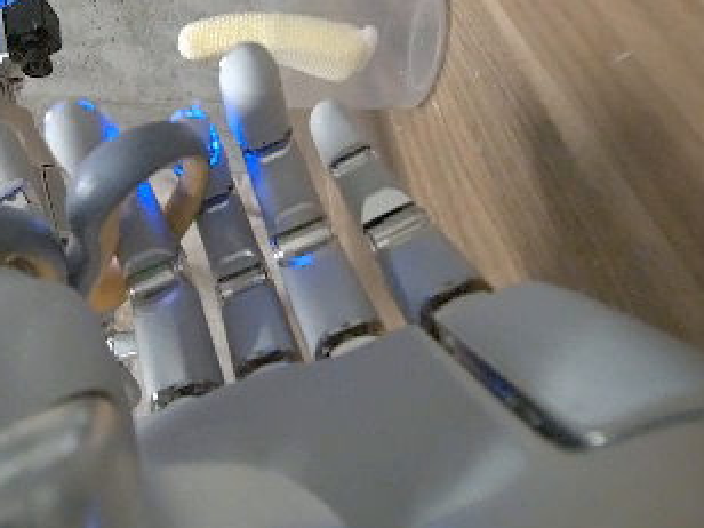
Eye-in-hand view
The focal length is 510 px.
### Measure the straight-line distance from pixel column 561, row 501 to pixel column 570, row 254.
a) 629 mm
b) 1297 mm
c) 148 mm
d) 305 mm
c

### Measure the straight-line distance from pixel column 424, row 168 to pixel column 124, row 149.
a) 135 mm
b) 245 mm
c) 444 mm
b

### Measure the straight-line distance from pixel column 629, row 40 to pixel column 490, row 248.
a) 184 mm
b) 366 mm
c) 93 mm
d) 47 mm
c

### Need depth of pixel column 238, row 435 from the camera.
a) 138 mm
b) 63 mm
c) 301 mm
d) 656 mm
b

